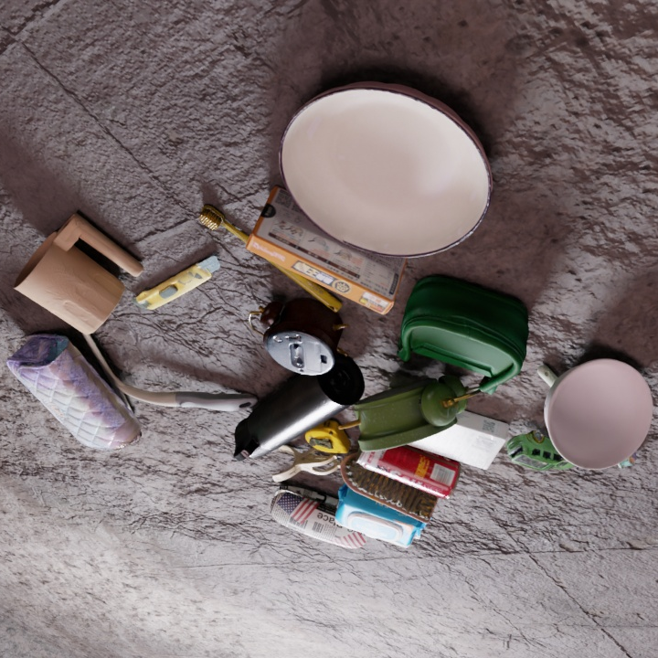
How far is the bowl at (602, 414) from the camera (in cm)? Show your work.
Edge pixels: (543, 414), (652, 414)
True span across the view ~ 11.7 cm
Span in pixels = 652 - 543 = 109 px
Focal length ~ 840 px
Depth = focal length * true span / span in pixels = 840 * 11.7 / 109 = 90.2 cm
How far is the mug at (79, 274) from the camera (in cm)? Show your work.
Edge pixels: (108, 236), (51, 313)
True span across the view ~ 11.4 cm
Span in pixels = sqrt((108 - 51)**2 + (313 - 236)**2) = 96 px
Depth = focal length * true span / span in pixels = 840 * 11.4 / 96 = 99.8 cm
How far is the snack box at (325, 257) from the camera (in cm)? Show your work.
Edge pixels: (260, 216), (399, 284)
True span across the view ~ 15.3 cm
Span in pixels = sqrt((399 - 260)**2 + (284 - 216)**2) = 155 px
Depth = focal length * true span / span in pixels = 840 * 15.3 / 155 = 82.9 cm
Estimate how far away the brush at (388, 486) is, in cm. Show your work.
Edge pixels: (340, 463), (432, 514)
True span across the view ~ 14.8 cm
Span in pixels = sqrt((432 - 340)**2 + (514 - 463)**2) = 105 px
Depth = focal length * true span / span in pixels = 840 * 14.8 / 105 = 118.4 cm
